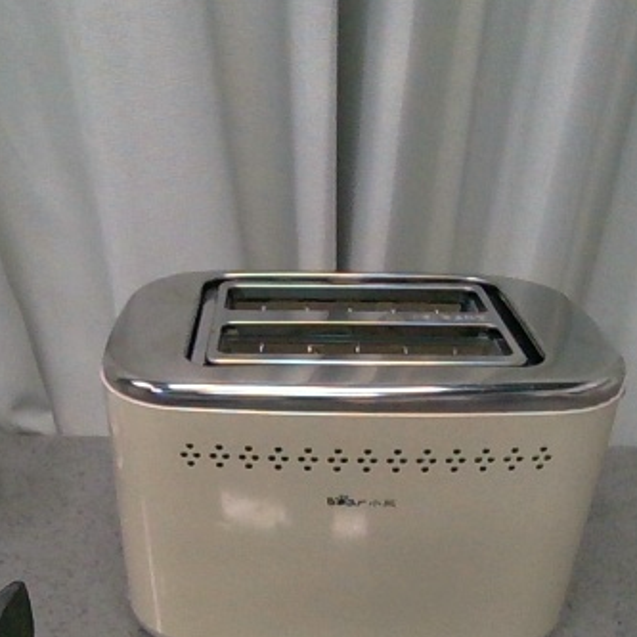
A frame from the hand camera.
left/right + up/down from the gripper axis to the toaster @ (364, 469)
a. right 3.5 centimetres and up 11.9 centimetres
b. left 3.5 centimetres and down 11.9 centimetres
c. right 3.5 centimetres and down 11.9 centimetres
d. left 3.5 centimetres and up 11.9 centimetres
c

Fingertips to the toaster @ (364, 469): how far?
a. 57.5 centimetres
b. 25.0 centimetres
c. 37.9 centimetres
b

